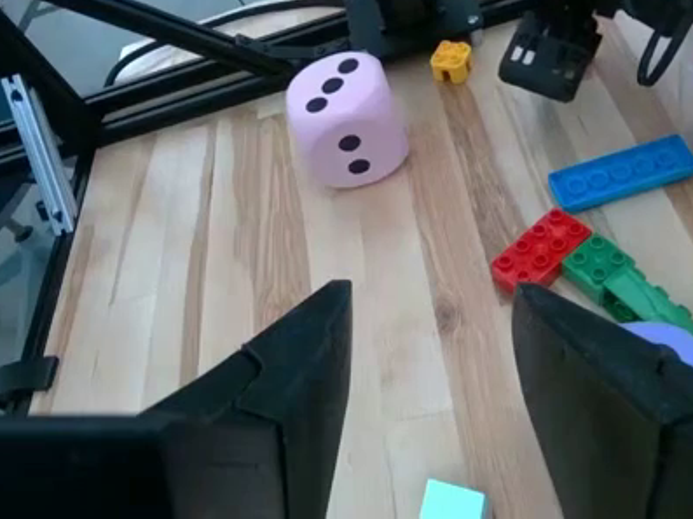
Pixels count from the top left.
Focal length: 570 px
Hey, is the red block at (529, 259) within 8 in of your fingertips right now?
no

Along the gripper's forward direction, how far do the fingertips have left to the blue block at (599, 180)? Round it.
approx. 29 cm

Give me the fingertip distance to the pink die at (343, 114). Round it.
approx. 32 cm

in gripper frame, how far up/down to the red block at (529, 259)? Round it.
11 cm down

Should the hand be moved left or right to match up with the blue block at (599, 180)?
right

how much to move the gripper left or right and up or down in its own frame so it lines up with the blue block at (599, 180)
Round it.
14 cm to the right, 7 cm down

